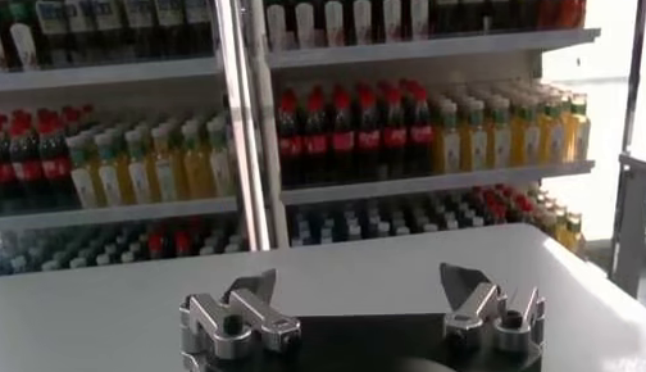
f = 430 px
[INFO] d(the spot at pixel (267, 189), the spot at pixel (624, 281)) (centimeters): 95
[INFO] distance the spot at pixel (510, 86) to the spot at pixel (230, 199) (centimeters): 92
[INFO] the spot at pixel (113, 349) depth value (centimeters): 45
